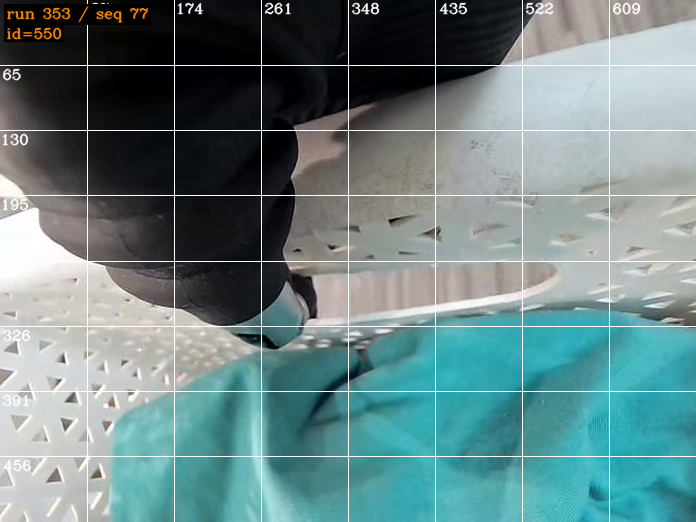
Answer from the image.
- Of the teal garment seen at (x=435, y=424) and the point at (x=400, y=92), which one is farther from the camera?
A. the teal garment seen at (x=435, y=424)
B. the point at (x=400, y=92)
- A.
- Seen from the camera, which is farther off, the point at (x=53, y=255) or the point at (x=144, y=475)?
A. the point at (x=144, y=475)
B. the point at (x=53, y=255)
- A.
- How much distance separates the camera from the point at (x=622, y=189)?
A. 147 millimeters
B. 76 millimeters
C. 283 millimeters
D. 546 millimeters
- B.
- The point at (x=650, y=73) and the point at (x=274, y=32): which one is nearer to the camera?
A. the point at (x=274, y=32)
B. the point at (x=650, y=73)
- A.
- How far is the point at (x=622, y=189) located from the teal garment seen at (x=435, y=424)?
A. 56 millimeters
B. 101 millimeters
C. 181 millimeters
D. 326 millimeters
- B.
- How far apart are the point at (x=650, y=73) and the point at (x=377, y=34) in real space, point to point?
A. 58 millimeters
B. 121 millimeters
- A.
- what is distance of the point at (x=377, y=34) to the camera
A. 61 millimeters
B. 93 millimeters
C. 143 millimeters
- A.
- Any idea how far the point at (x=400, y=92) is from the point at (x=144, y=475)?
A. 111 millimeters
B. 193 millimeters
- B.
